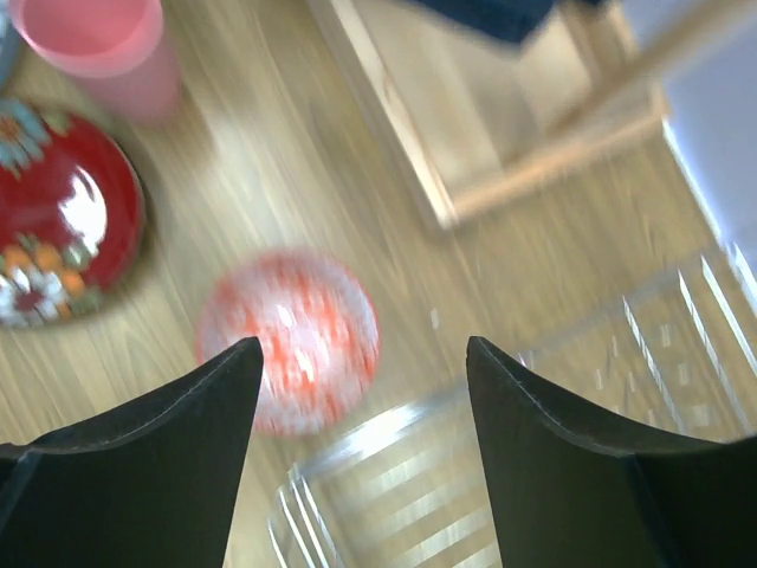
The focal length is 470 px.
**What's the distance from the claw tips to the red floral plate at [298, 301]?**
20.3cm

